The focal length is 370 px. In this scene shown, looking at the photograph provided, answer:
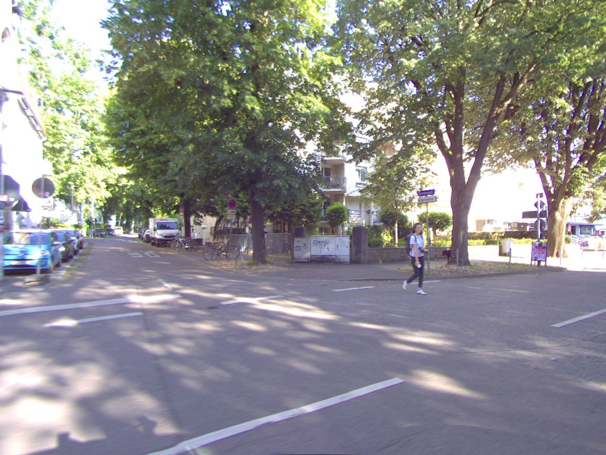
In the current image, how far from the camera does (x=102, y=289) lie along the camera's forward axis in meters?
9.63

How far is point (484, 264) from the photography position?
14.9m

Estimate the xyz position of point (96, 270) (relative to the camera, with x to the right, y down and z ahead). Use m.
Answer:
(-7.59, 1.51, 14.06)

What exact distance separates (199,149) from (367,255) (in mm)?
8301

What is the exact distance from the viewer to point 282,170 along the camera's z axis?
14048 millimetres

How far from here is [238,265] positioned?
584 inches

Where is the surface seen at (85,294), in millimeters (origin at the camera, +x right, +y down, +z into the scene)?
(-5151, 1518, 9064)

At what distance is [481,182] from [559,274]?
3760cm

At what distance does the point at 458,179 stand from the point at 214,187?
1022 cm

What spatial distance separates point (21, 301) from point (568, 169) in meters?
24.1

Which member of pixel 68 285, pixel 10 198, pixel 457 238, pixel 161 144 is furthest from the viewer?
pixel 161 144

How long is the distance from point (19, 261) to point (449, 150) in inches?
676

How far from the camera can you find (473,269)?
13602 mm

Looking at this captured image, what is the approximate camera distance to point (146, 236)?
42288 mm

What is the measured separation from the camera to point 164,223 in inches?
1356

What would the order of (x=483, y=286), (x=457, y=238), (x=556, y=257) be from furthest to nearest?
(x=556, y=257)
(x=457, y=238)
(x=483, y=286)

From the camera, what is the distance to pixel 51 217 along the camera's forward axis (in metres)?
69.2

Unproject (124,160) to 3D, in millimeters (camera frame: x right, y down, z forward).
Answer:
(-12846, -4661, 27605)

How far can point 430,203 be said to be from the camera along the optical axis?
134 feet

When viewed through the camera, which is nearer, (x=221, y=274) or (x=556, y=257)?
(x=221, y=274)

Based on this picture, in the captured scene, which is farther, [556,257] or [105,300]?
[556,257]

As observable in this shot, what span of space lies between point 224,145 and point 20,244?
25.2ft

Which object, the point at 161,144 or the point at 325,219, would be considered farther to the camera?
the point at 325,219
